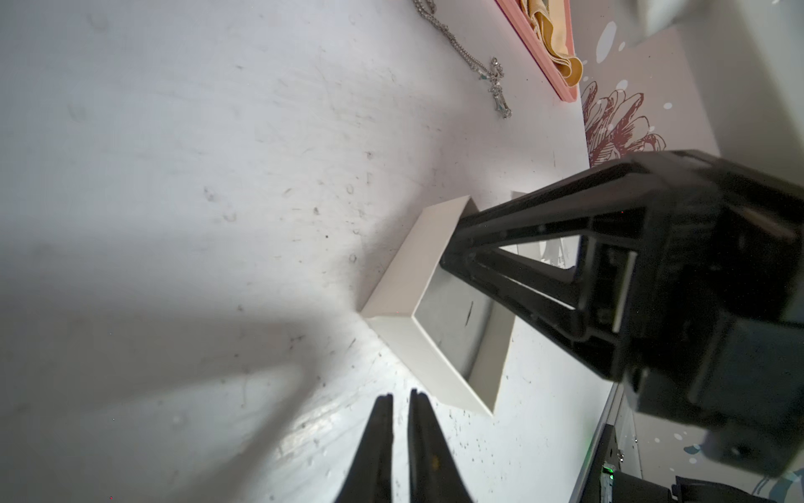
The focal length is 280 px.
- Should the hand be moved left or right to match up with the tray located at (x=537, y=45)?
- right
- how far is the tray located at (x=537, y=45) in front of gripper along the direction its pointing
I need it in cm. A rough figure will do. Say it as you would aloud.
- thirty-two centimetres
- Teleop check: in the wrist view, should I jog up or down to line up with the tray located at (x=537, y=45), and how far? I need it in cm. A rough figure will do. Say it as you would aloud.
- thirteen centimetres up
